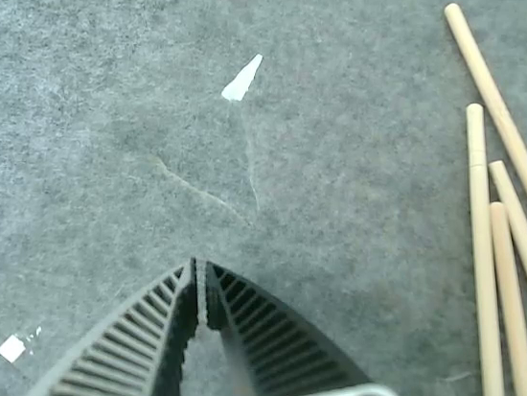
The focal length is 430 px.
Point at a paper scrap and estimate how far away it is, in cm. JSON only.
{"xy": [242, 79], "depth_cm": 18.0}
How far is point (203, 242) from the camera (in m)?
0.161
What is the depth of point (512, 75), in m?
0.175
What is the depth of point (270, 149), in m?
0.171
